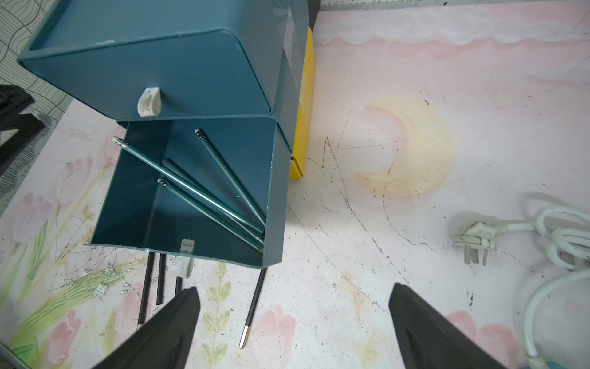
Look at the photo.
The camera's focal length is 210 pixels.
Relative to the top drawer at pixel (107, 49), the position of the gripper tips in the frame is lower.
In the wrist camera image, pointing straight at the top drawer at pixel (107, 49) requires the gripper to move up.
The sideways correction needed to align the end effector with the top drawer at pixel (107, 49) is 0.122 m to the left.
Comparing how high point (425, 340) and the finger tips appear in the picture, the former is lower.
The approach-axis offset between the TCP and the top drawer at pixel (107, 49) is 0.092 m.
